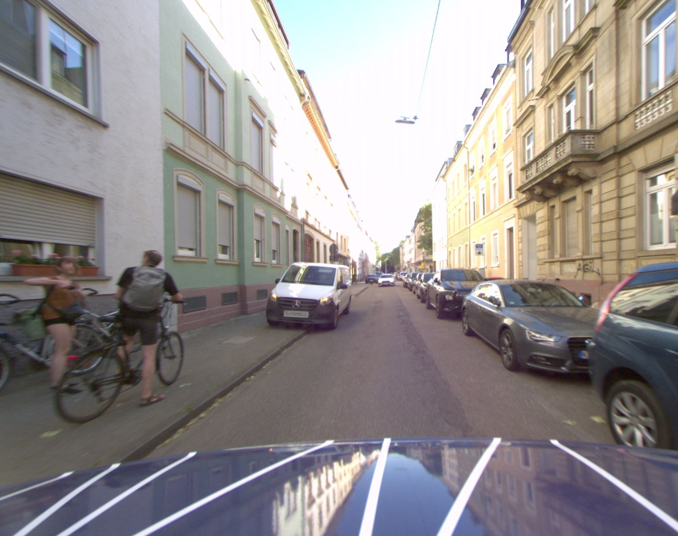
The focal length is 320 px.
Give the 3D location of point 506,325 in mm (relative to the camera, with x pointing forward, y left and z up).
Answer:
(4830, -2705, -925)

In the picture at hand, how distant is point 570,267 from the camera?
10.2 m

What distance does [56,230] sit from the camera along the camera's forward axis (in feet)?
19.5

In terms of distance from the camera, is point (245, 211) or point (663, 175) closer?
point (663, 175)

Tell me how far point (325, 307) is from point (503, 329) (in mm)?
5038

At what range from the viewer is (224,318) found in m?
10.4

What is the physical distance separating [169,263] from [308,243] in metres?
14.2

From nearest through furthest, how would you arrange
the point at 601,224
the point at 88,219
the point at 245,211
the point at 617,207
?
the point at 88,219
the point at 617,207
the point at 601,224
the point at 245,211

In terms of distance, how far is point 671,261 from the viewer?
248 inches

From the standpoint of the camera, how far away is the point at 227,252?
1130 cm

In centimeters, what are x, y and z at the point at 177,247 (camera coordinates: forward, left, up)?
(878, 390, 48)

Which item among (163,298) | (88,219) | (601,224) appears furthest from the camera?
(601,224)

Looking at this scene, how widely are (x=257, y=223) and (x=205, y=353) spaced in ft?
23.1

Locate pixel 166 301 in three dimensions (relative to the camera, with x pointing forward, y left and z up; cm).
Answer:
(421, 200, -41)

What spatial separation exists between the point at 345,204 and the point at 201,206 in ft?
98.0

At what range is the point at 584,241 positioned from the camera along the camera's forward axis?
9.35m

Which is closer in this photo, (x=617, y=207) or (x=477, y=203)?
(x=617, y=207)

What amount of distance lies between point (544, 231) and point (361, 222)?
49.4m

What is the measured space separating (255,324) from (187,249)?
291 cm

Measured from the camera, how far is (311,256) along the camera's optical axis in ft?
74.8

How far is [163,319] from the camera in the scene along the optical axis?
3.87 m

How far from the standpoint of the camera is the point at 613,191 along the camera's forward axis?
316 inches
